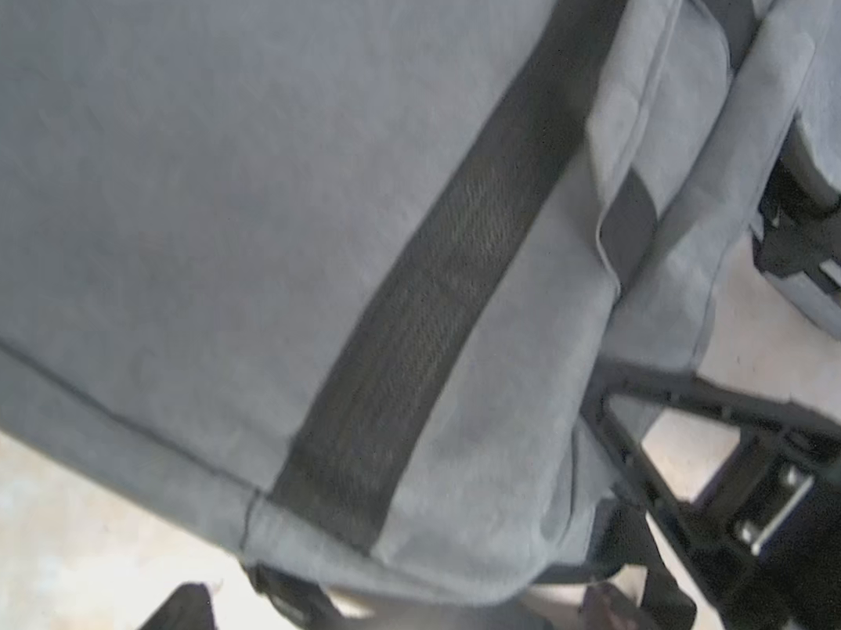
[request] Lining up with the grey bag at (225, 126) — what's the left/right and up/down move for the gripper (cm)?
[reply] Left by 3.8 centimetres, up by 6.0 centimetres
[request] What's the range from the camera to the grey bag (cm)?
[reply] 13.8 centimetres
